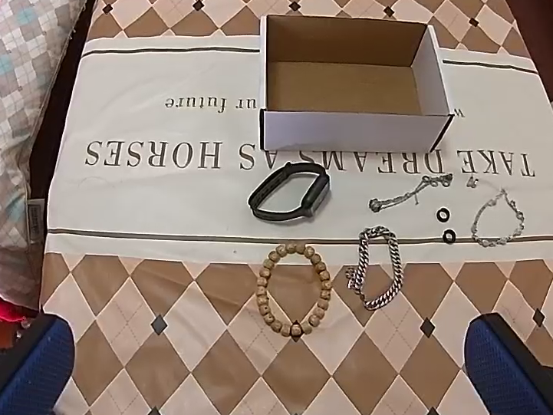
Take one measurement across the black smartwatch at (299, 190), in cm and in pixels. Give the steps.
Real span: about 7.5 cm
Edges: (249, 197), (330, 186)
Apparent span = sqrt((330 - 249)^2 + (197 - 186)^2) = 82 px
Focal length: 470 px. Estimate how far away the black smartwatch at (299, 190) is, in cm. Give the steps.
Distance = focal length * real span / apparent span = 470 * 7.5 / 82 = 43.0 cm
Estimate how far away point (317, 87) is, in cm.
50.7
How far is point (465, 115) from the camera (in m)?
0.497
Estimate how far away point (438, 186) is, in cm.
45.8
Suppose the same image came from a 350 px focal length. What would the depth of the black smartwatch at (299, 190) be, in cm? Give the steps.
Distance = focal length * real span / apparent span = 350 * 7.5 / 82 = 32.0 cm
